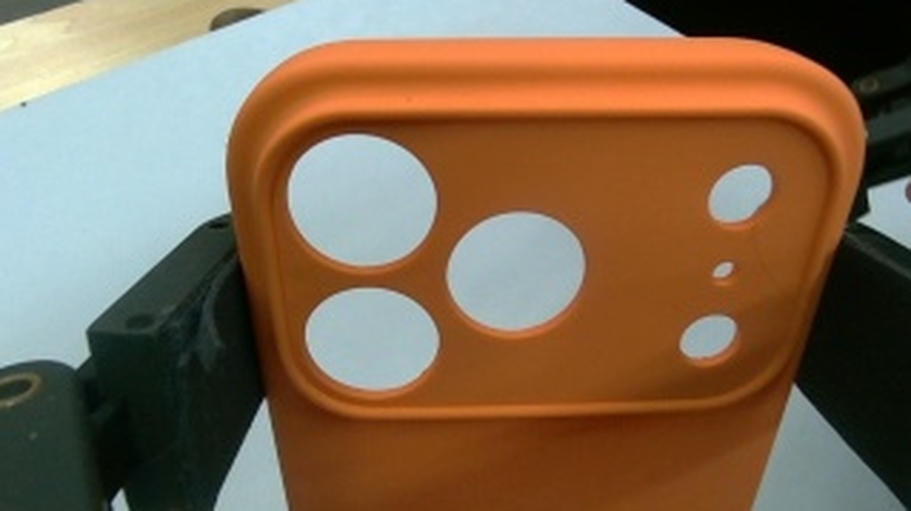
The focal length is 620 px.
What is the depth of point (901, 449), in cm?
7.6
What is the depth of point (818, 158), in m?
0.075
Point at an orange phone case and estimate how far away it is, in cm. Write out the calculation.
Position in the image: (566, 452)
Edges: (252, 306), (815, 306)
Size in pixels = 815 − 252 = 563 px
Real size ≈ 7.6 cm
Depth = focal length × real size ÷ size in pixels = 620 × 7.6 ÷ 563 = 8.4 cm
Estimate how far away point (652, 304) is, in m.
0.083
